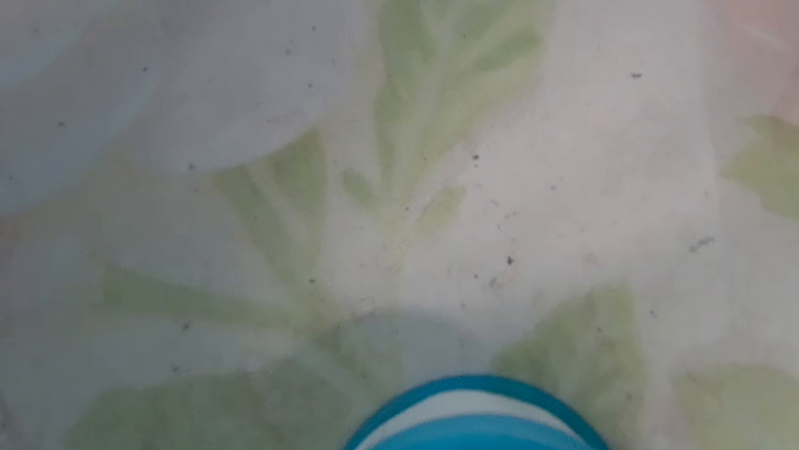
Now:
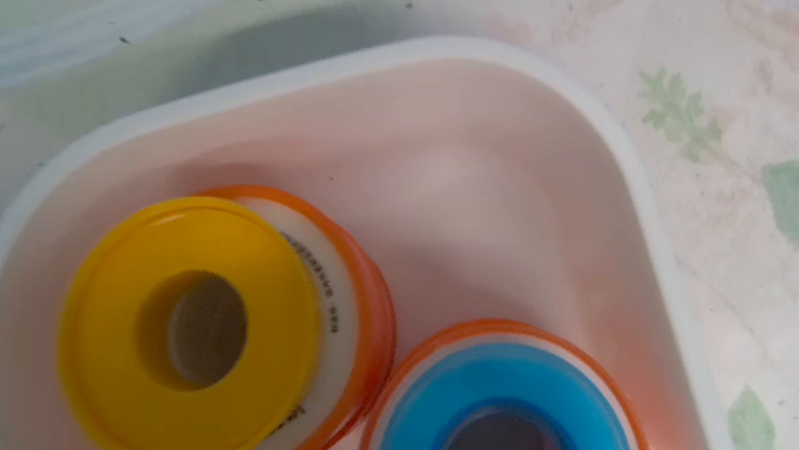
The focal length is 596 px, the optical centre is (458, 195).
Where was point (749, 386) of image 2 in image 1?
out of view
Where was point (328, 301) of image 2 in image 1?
out of view
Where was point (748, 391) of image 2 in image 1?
out of view
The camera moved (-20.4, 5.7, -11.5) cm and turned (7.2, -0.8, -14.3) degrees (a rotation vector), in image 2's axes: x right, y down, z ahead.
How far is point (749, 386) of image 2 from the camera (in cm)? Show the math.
Same point in image 1: out of view, so can't triangulate
Estimated depth ≈ 19.6 cm
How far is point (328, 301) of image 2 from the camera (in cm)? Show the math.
Same point in image 1: out of view, so can't triangulate
Estimated depth ≈ 14.9 cm
